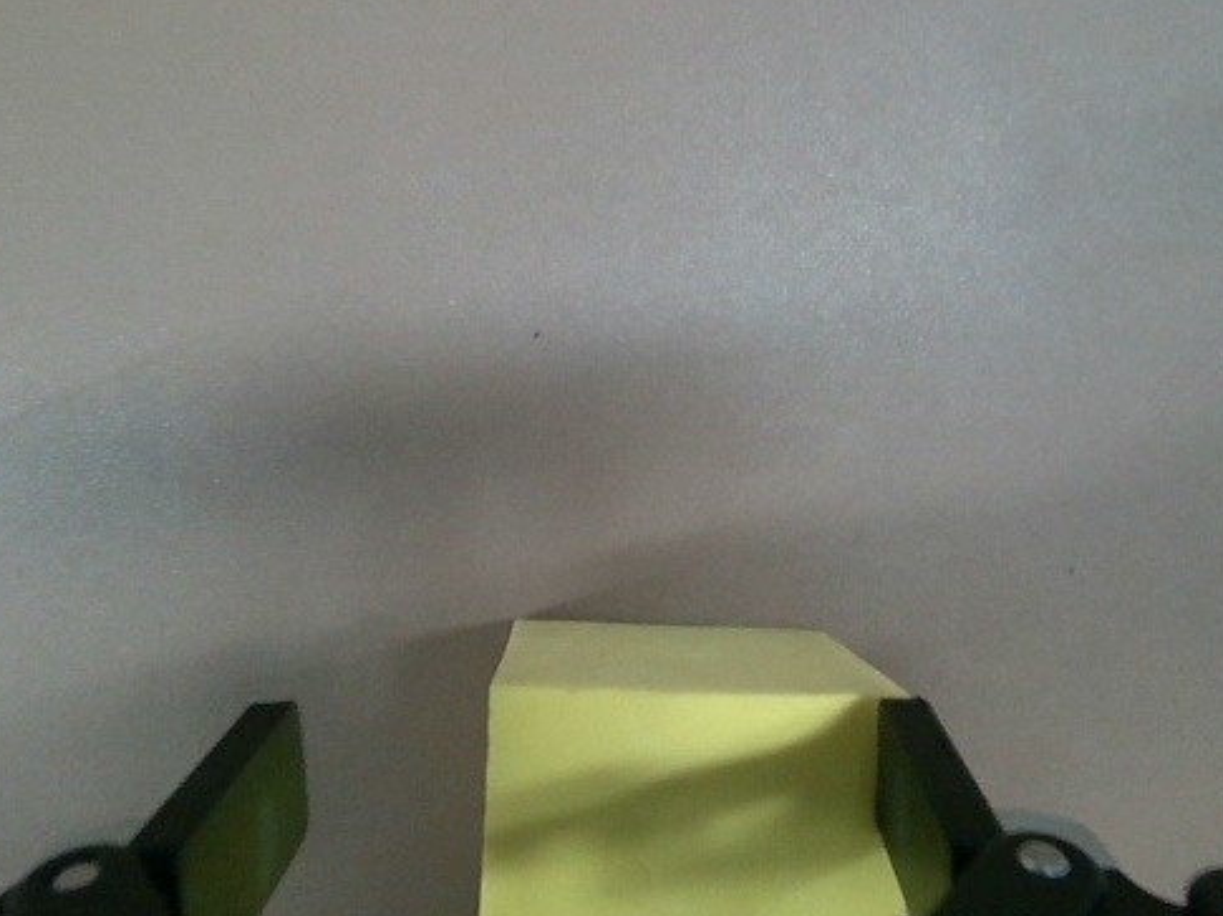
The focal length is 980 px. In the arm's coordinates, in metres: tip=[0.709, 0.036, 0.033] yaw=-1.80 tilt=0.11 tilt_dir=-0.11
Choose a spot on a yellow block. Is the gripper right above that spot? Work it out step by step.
Yellow block: pixel (689, 796)
Where the gripper would land: (592, 712)
Offset right in the picture ≈ 0.016 m
Offset up in the picture ≈ -0.008 m
Picture right, in the arm's axes = (cos(yaw), sin(yaw)) = (cos(-1.80), sin(-1.80)) = (-0.227, -0.974)
Picture up, in the arm's axes = (-sin(yaw), cos(yaw)) = (0.974, -0.227)
Move = offset right × picture right + offset up × picture up = 0.016 × (-0.227, -0.974) + (-0.008) × (0.974, -0.227) = (-0.011, -0.014) m
Goal = tip + move = (0.709, 0.036) + (-0.011, -0.014) = (0.698, 0.022) m
Length of the move = √((-0.011)² + (-0.014)²) = 0.018 m
Lined up (within 0.02 m)? 0.018 < 0.02, so yes
